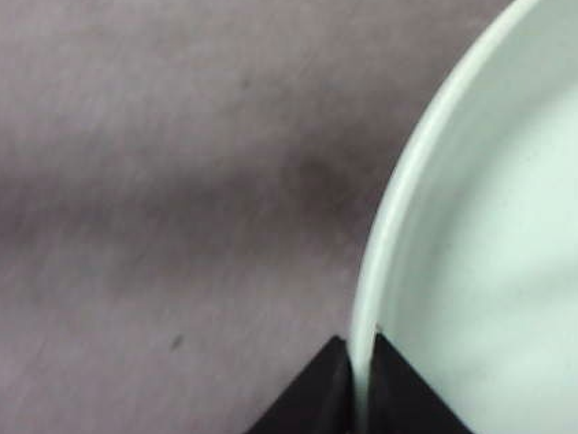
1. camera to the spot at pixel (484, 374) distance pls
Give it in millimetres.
About 149 mm.
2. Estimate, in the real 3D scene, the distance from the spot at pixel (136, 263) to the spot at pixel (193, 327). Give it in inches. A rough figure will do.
The distance is about 2 in.
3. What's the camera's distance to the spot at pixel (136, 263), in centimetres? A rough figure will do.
Roughly 35 cm.
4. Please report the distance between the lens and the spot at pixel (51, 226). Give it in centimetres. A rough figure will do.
The spot at pixel (51, 226) sits about 35 cm away.
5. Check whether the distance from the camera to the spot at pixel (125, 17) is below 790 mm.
Yes.
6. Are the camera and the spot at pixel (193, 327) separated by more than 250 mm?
Yes.
